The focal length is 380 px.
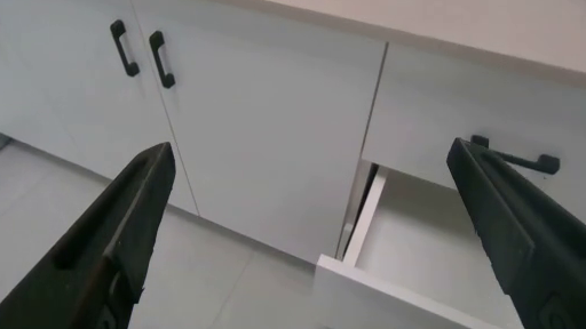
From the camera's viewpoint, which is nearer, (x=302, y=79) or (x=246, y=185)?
(x=302, y=79)

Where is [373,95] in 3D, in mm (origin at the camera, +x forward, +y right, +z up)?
(464, 99, 86)

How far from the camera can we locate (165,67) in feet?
1.913

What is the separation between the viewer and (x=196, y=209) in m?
0.900

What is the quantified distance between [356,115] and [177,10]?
276 millimetres

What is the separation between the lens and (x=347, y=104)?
491mm

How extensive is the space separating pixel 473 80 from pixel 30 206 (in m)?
1.155

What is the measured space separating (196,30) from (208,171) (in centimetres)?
31.8

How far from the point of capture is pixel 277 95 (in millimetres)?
530

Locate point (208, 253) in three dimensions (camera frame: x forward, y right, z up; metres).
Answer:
(0.976, -0.223, -0.233)

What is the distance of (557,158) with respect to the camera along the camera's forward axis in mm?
427

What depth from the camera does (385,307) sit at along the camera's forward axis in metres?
0.497

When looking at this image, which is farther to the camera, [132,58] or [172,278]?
[172,278]

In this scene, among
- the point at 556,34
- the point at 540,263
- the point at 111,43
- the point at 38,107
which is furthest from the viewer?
the point at 38,107

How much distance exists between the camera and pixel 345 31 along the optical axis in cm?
40.7

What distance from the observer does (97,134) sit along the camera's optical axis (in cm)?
84.0

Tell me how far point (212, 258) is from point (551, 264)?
3.131ft
